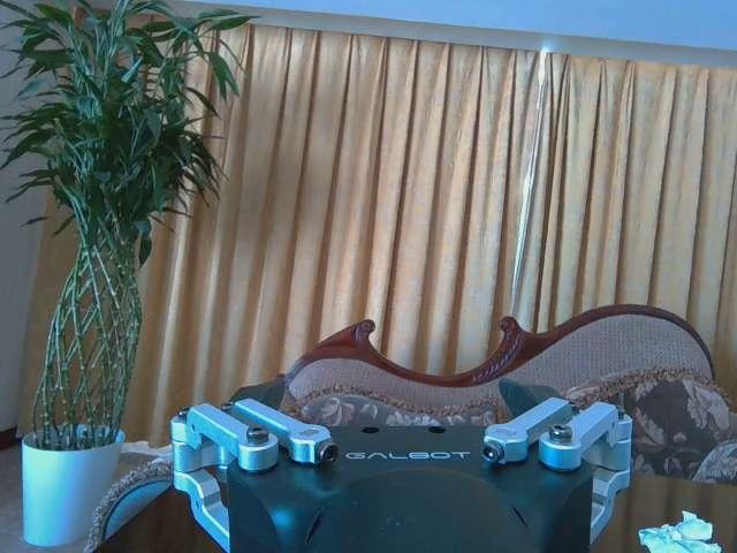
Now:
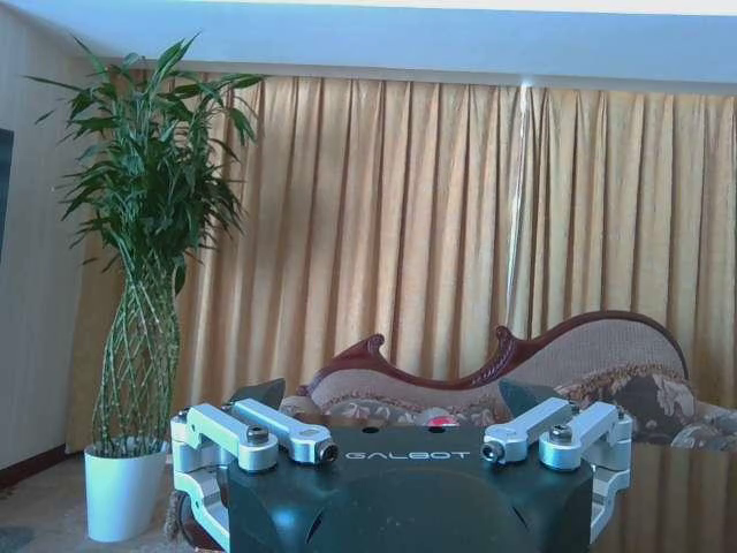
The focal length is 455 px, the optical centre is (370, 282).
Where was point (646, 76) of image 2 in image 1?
[684, 43]
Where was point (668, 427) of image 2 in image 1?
[700, 442]
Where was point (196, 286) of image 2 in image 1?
[168, 258]
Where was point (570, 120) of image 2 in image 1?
[593, 92]
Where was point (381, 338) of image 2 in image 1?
[372, 324]
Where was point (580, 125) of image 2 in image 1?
[604, 98]
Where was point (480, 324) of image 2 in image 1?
[482, 314]
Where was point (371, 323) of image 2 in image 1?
[361, 308]
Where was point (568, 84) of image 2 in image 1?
[593, 50]
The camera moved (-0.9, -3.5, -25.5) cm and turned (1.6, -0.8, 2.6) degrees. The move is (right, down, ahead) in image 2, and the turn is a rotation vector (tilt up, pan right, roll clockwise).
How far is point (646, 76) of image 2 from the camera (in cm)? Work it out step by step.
Same point in image 1: (684, 43)
Lens distortion: small
Without the rotation = (684, 43) rotated by (-1.6, 0.8, -2.6) degrees = (678, 43)
Disparity in y = 43 - 76 = -33 px
Pixels from centre = 43 - 282 = -239 px
Depth = (focal length * move down - pixels from centre * move ahead) / disparity = (455 * (-3.5) - (-239) * (-25.5)) / (-33) = (-1592.5 - 6094.5) / (-33) = -7687 / (-33) = 232.9 cm
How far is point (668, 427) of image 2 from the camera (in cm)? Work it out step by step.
Same point in image 1: (700, 442)
Lens distortion: small
Without the rotation = (700, 442) rotated by (-1.6, 0.8, -2.6) degrees = (721, 443)
Disparity in x = 721 - 668 = 53 px
Pixels from centre = 721 - 370 = 351 px
Depth = (focal length * move right - pixels from centre * move ahead) / disparity = (455 * (-0.9) - 351 * (-25.5)) / 53 = (-409.5 - (-8950.5)) / 53 = 8541 / 53 = 161.2 cm
